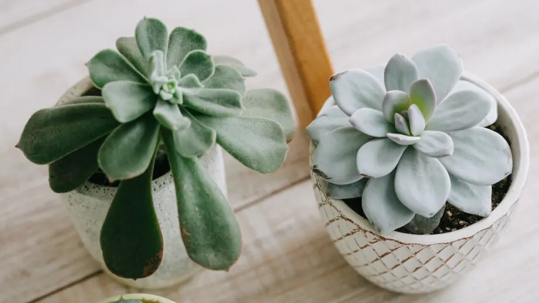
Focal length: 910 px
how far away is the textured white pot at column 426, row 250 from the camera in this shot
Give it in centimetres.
Its depth is about 44.3 centimetres.
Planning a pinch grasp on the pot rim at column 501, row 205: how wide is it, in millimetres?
101 millimetres wide.
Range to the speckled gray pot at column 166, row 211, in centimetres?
46.4 centimetres, roughly.
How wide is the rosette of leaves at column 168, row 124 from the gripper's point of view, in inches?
About 4.4 inches across.
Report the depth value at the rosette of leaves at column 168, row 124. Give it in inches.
15.5 inches or so.
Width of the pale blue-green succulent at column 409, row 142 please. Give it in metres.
Looks like 0.096 metres.
